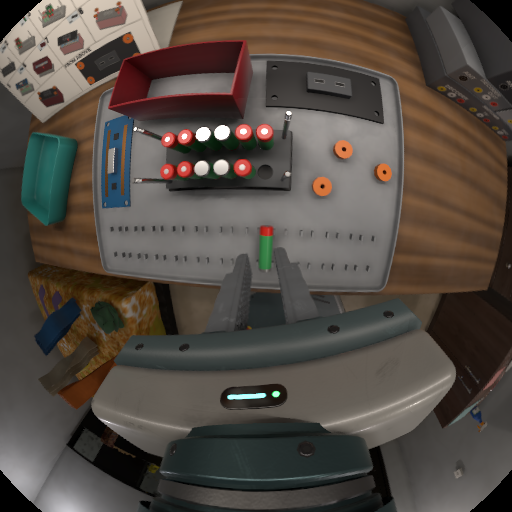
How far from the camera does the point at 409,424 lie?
3.7cm

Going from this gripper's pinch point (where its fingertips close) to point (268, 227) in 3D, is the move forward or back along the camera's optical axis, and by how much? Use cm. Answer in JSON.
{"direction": "forward", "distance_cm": 5.5}

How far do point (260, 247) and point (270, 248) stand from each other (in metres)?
0.014

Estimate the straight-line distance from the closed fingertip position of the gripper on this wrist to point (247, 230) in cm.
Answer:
8.0

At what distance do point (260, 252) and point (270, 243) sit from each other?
0.062 ft

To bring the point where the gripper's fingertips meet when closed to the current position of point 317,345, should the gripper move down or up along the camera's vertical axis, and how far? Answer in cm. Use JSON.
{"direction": "down", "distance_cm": 2.5}

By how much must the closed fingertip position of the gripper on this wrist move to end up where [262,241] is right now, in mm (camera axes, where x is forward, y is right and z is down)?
(62, 2, -25)

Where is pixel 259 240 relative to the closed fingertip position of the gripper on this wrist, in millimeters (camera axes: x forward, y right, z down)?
(79, -2, -28)

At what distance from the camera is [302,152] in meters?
0.243

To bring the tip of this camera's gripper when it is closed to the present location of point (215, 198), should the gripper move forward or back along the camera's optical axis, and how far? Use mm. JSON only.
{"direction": "forward", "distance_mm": 65}

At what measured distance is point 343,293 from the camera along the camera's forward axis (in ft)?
1.006

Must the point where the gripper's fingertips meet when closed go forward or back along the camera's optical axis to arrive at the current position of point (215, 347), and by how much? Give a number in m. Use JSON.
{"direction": "back", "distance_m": 0.138}

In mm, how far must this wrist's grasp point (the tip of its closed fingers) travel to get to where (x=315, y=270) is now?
121

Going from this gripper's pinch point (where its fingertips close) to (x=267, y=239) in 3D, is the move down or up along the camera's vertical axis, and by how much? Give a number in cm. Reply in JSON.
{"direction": "up", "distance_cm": 2.8}

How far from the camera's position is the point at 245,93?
0.203 metres

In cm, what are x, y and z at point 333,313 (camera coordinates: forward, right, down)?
(88.6, 37.0, 27.5)

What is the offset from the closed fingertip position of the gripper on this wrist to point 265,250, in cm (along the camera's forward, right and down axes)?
(6.4, 0.6, -1.3)

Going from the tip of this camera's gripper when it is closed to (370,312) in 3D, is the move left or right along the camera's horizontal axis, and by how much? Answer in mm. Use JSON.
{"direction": "right", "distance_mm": 39}

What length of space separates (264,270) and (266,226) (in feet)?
0.202

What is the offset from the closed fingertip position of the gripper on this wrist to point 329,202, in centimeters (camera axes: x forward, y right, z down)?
(5.3, 9.6, -8.0)
